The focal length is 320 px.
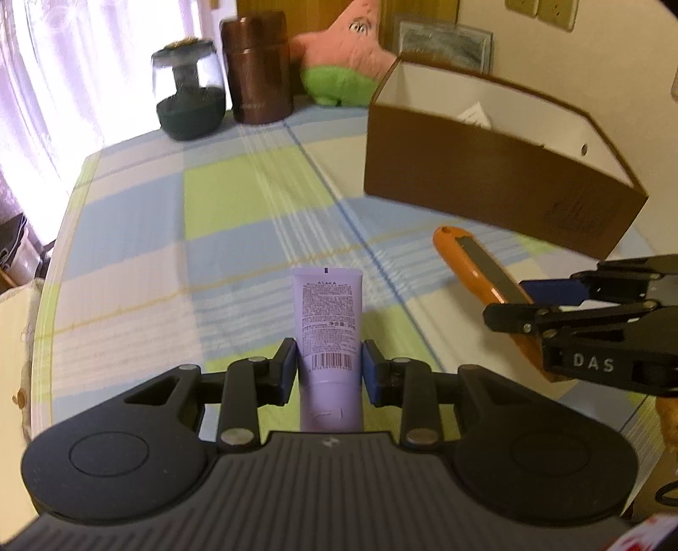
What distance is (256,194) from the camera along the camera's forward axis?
36.8cm

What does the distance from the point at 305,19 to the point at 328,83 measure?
0.508ft

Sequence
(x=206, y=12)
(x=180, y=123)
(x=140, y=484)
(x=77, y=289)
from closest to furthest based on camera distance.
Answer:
(x=140, y=484), (x=77, y=289), (x=180, y=123), (x=206, y=12)

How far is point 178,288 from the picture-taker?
0.280m

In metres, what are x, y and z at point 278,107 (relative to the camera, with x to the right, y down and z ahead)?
(-0.085, -0.273, 0.479)

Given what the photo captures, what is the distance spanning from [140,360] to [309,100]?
0.531 metres

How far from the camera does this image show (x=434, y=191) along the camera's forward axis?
1.077ft

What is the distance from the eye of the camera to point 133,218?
343 mm

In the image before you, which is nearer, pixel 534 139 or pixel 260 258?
pixel 260 258

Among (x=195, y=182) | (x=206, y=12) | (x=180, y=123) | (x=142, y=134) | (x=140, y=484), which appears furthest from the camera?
(x=206, y=12)

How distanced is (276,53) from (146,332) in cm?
44.0

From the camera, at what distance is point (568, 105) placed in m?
0.357

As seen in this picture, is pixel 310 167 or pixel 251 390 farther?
pixel 310 167

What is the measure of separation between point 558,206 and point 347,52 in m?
0.395

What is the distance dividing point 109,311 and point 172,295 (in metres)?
0.075

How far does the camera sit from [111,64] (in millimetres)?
875

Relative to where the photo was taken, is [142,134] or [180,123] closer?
[180,123]

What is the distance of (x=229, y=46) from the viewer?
0.383m

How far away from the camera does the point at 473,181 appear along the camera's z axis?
0.300 m

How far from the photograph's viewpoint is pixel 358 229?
332mm

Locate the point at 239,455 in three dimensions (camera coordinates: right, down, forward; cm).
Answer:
(-1.8, 3.8, 5.4)

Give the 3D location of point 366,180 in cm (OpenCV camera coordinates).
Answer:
(4.2, -10.0, 34.8)

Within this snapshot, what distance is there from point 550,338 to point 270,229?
0.923 feet
